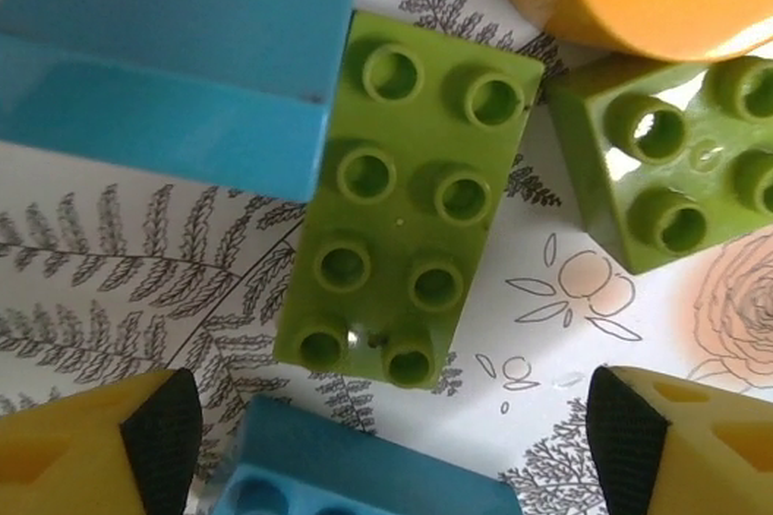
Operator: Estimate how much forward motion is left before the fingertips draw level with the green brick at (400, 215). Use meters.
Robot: 0.014 m
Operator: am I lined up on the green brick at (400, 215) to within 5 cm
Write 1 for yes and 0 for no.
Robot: 1
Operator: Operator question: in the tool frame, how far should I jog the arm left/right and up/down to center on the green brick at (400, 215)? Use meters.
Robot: 0.001 m right / 0.026 m up
